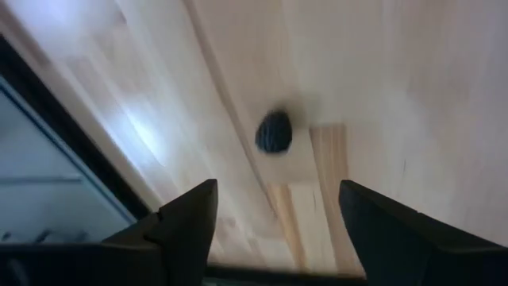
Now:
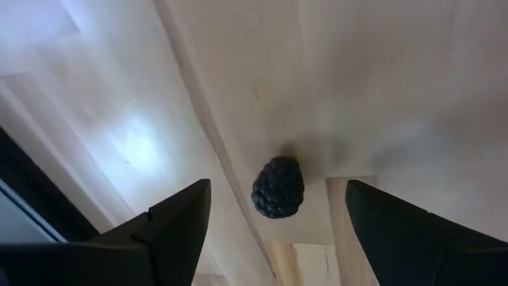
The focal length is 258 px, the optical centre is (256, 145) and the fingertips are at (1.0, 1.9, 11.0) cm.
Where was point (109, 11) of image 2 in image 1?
[151, 9]
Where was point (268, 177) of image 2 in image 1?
[267, 125]
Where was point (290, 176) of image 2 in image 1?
[283, 123]
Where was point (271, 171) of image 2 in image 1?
[268, 121]
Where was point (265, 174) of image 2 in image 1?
[264, 124]
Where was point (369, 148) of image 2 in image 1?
[340, 101]
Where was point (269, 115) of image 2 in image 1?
[265, 78]
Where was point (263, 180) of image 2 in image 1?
[263, 128]
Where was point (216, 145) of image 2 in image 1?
[227, 106]
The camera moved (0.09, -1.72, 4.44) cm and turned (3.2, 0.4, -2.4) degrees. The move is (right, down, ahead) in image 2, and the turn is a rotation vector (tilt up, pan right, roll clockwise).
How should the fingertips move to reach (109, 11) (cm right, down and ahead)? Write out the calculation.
Match in image 1: (151, 9)
Lens distortion: small
Corrected for the turn = (151, 9) rotated by (-3.2, -0.4, 2.4) degrees = (157, 22)
Parallax in x = 157 - 109 = 48 px
Pixels from centre = 157 - 256 = -99 px
Depth = (focal length · move right - pixels from centre · move ahead) / parallax = (258 · 0.09 - (-99) · 4.44) / 48 = (23.22 - (-439.56)) / 48 = 462.78 / 48 = 9.6 cm
Right of the camera = (x - centre x) · depth / focal length = (109 - 256) · 9.6 / 258 = -5.5 cm
Down from the camera = (y - centre y) · depth / focal length = (11 - 145) · 9.6 / 258 = -5.0 cm
From the fingertips = (right, down, depth) - fingertips = (-5.5, -5.0, 9.6) - (1.0, 1.9, 11.0) = (-6.5, -6.9, -1.4) cm
If I closed now, would that point be between the fingertips? no
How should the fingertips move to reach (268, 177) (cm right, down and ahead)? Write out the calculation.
Match in image 1: (267, 125)
Lens distortion: small
Corrected for the turn = (267, 125) rotated by (-3.2, -0.4, 2.4) degrees = (266, 140)
Parallax in y = 140 - 177 = -37 px
Pixels from centre = 140 - 145 = -5 px
Depth = (focal length · move down - pixels from centre · move ahead) / parallax = (258 · (-1.72) - (-5) · 4.44) / (-37) = (-443.76 - (-22.2)) / (-37) = -421.56 / (-37) = 11.4 cm
Right of the camera = (x - centre x) · depth / focal length = (268 - 256) · 11.4 / 258 = 0.5 cm
Down from the camera = (y - centre y) · depth / focal length = (177 - 145) · 11.4 / 258 = 1.4 cm
From the fingertips = (right, down, depth) - fingertips = (0.5, 1.4, 11.4) - (1.0, 1.9, 11.0) = (-0.5, -0.5, 0.4) cm
If I closed now, would that point be between the fingertips? maybe
